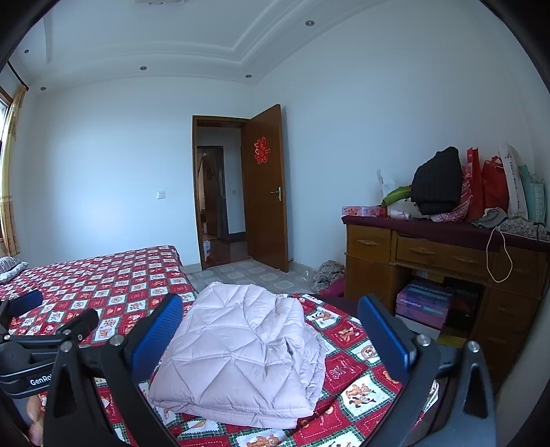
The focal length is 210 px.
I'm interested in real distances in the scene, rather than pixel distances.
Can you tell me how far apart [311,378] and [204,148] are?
425.3 centimetres

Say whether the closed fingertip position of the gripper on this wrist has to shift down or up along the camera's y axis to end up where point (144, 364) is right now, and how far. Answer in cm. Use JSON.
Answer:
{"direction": "down", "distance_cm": 2.1}

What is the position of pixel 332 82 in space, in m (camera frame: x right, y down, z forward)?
(0.589, -1.411, 1.506)

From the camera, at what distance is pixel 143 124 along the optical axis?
1.962m

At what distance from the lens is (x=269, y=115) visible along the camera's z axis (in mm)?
2231

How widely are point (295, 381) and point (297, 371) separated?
0.102 ft

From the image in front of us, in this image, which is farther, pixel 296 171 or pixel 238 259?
pixel 238 259

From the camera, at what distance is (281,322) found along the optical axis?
37.7 centimetres

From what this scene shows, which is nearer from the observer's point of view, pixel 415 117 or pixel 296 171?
pixel 415 117

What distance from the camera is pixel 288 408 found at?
19.7 cm

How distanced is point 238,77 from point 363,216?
2.723 meters

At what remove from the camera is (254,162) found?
2.659m

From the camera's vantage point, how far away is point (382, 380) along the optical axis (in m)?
0.279

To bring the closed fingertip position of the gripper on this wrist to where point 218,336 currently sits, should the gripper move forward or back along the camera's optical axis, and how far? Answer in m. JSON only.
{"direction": "forward", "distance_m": 0.209}

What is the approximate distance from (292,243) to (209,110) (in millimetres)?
2053

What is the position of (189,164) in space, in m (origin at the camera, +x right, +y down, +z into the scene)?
(-0.967, -0.876, 2.382)

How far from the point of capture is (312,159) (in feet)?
6.389

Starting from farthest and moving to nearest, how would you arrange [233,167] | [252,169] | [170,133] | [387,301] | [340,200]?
1. [233,167]
2. [252,169]
3. [170,133]
4. [340,200]
5. [387,301]

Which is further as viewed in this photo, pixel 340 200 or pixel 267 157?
pixel 267 157

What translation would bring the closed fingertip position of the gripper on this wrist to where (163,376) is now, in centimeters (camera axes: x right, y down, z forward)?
(-17.0, 19.0, 12.3)

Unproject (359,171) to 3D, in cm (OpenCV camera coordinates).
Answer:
(72.5, -50.6, 152.3)

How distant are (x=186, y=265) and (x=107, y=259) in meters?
1.291

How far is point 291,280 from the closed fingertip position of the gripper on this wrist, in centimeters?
213.0

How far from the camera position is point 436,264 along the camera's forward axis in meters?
0.700

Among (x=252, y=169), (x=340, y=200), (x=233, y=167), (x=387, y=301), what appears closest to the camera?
(x=387, y=301)

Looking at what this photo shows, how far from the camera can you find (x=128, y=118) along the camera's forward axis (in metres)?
1.840

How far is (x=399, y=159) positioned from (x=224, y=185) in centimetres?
356.1
